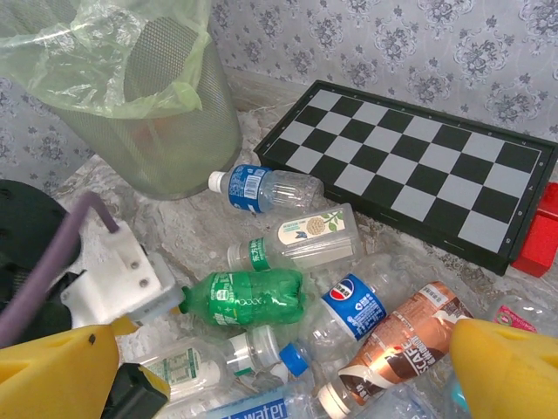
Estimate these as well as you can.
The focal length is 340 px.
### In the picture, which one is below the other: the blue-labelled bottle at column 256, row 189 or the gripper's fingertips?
the gripper's fingertips

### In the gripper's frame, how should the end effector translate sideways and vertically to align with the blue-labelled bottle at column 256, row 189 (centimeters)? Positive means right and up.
(-3.0, -9.4)

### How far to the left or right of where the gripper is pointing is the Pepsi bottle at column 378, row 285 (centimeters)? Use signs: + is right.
10.0

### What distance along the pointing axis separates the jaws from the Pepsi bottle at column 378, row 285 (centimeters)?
21.1

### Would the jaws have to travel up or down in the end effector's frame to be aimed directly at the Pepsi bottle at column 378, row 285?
down

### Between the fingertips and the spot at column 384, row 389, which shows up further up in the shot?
the fingertips

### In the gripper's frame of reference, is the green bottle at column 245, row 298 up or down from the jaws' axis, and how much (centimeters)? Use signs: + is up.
-17.2

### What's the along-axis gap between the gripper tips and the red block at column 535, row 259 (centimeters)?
22.8

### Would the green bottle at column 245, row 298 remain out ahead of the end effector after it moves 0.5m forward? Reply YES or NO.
NO

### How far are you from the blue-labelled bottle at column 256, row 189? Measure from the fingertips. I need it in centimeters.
35.9

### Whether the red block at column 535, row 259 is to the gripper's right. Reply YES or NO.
YES

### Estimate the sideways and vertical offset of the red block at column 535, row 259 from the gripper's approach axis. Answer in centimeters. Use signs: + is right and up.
(26.9, -12.7)

